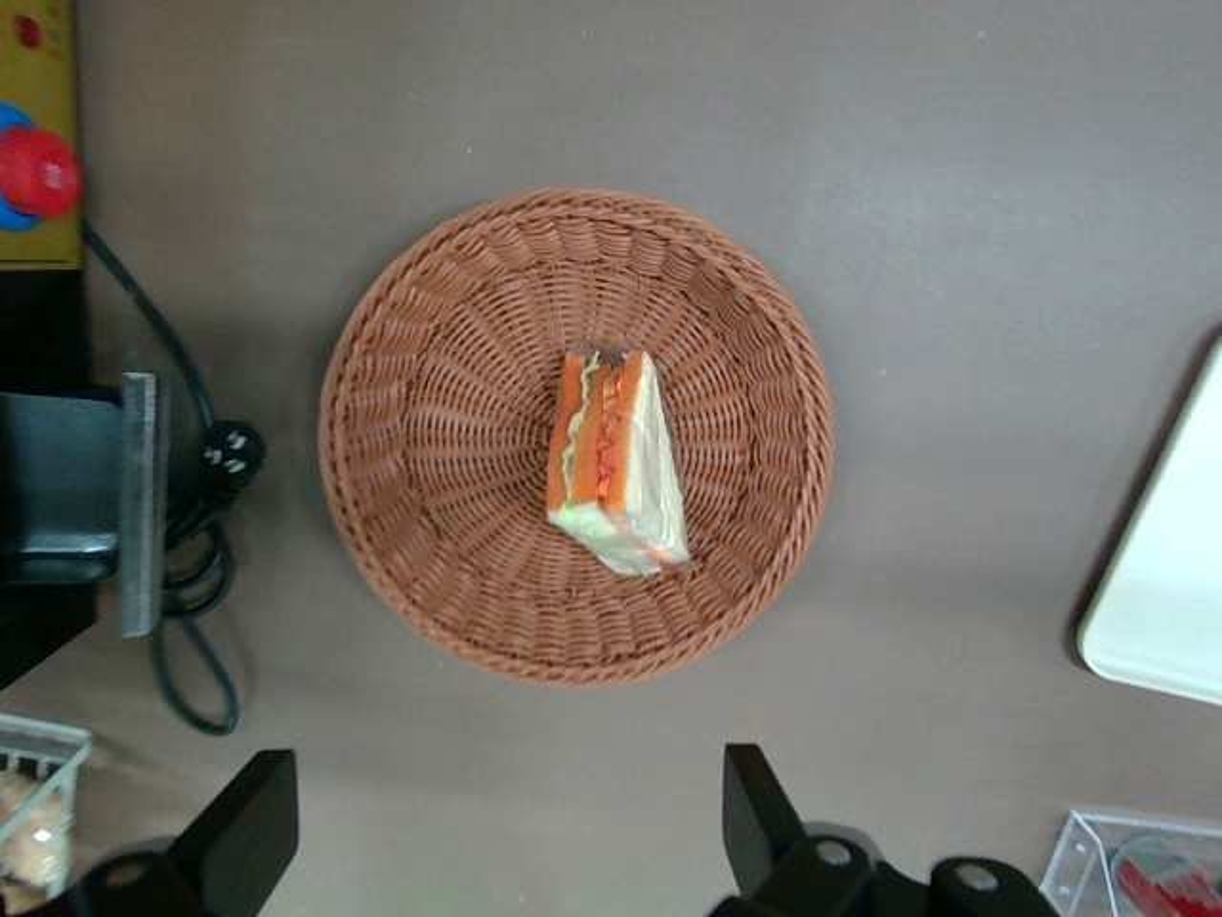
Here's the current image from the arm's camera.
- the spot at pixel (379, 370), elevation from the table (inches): 1.3
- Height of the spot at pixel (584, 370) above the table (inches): 1.7
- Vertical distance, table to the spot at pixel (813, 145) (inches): 0.0
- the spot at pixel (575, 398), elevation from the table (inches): 2.3
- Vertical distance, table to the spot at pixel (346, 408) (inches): 1.8
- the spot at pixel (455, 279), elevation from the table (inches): 1.1
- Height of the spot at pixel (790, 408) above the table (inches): 1.6
